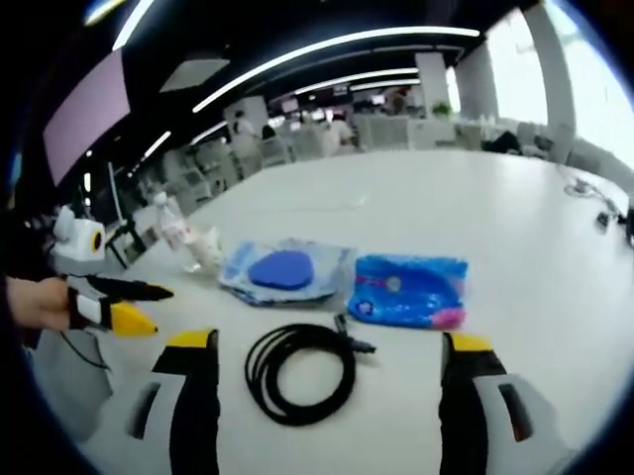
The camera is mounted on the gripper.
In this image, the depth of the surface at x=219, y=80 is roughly 309.1 centimetres.
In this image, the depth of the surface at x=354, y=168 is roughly 73.7 centimetres.
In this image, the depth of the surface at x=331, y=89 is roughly 270.7 centimetres.
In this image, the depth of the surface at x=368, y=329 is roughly 20.3 centimetres.
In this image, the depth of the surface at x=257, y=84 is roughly 392.5 centimetres.
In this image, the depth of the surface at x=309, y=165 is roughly 94.8 centimetres.
